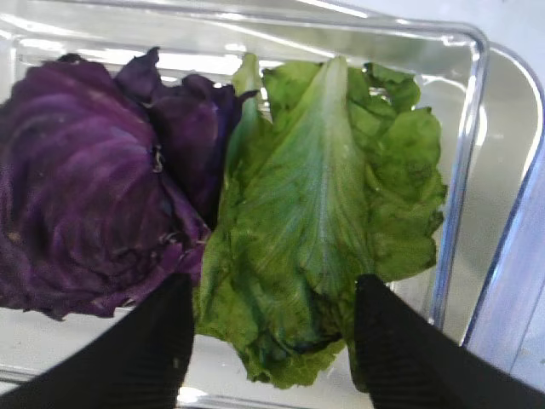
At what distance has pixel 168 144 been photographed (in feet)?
0.50

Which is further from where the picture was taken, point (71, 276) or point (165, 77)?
point (165, 77)

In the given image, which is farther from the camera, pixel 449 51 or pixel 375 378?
pixel 449 51

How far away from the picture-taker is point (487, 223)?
17.7 cm

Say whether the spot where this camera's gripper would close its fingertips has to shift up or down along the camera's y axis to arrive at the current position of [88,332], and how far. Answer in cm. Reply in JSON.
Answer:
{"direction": "down", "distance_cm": 3.4}

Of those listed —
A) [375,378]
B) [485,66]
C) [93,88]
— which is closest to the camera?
[375,378]

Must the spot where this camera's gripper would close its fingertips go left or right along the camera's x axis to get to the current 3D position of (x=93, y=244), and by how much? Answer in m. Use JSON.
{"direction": "left", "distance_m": 0.065}

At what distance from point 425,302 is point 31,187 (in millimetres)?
164

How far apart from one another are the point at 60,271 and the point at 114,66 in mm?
88

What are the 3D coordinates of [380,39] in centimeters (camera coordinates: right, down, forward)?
(4.2, -6.1, 16.7)

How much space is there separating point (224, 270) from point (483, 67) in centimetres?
12.7

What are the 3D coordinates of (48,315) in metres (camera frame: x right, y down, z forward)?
(-0.090, 0.049, 0.167)

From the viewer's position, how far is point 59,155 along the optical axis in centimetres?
14.6

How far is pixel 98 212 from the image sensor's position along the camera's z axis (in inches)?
5.84

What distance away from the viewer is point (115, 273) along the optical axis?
6.03 inches

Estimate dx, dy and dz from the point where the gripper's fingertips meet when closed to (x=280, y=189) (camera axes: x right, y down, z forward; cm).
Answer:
(0.2, -3.4, 1.7)

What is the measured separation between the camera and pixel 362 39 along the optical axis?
6.65 inches

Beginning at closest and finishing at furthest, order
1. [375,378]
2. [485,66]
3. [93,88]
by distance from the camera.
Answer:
[375,378]
[93,88]
[485,66]

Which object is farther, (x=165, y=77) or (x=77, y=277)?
(x=165, y=77)

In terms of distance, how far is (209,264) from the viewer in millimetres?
143

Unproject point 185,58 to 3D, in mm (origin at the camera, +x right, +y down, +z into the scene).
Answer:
(-38, -57, 178)

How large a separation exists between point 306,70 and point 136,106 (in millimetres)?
60

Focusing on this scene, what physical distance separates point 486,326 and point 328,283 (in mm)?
97

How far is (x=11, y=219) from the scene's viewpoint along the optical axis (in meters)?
0.15

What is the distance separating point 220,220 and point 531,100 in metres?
0.13

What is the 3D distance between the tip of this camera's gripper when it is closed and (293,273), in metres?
0.02

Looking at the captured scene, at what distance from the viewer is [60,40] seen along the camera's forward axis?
0.18 meters
